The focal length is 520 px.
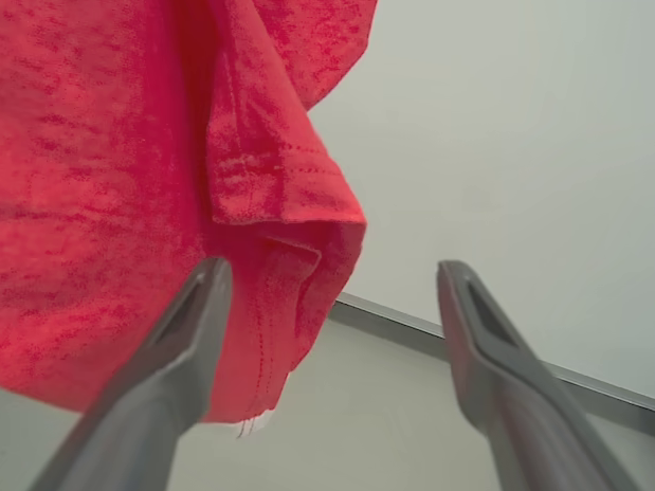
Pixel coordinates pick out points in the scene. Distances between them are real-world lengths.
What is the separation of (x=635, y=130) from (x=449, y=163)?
0.18 m

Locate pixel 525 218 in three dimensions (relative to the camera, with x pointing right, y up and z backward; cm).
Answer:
(22.5, 3.1, -58.9)

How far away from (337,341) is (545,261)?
310 mm

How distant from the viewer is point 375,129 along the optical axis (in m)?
0.60

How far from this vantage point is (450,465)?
614 millimetres

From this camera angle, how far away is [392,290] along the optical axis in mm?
707

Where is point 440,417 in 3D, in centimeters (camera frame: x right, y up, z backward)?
(14.6, -22.0, -66.9)

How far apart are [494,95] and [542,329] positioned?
0.30 metres

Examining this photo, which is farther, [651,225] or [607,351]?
[607,351]

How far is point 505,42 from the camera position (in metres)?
0.51

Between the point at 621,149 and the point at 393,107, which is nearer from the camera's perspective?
the point at 621,149

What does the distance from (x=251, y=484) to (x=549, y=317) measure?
40.2 centimetres

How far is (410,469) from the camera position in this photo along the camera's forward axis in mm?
604

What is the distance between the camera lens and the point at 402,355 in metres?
0.75

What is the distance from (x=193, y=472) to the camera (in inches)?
22.50

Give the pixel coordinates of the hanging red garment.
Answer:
[60, 116]

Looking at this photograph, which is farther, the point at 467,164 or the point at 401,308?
the point at 401,308

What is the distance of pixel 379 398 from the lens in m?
0.68
